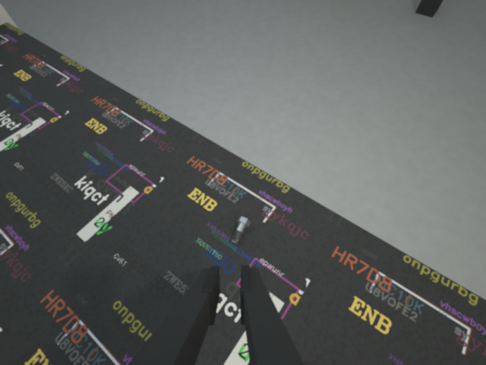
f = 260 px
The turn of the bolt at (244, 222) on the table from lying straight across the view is 66 degrees.
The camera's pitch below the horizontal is 58 degrees.
